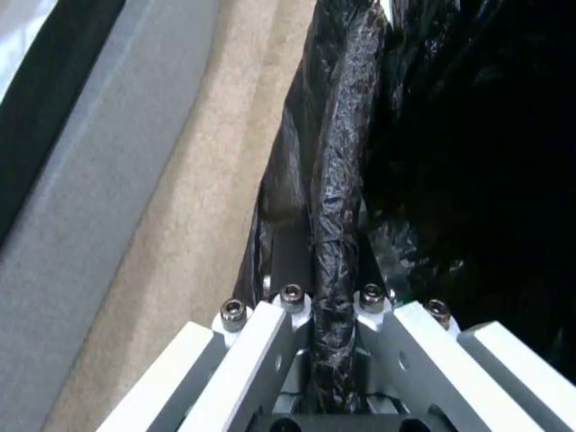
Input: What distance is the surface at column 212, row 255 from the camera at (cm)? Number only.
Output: 48.9
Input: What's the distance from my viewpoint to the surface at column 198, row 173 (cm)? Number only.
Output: 54.9
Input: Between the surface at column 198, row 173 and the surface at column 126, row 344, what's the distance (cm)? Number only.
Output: 24.5
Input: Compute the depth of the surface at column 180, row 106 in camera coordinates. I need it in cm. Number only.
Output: 56.4
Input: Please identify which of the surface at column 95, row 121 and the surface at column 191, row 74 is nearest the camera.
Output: surface at column 95, row 121
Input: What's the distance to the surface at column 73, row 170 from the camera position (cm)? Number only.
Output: 37.3
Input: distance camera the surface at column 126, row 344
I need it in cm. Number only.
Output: 45.6
